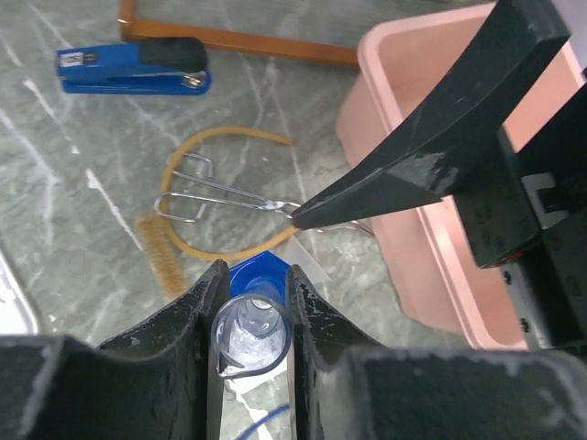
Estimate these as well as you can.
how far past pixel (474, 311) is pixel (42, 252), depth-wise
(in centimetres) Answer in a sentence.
Pixel (42, 252) is 5.9 centimeters farther back.

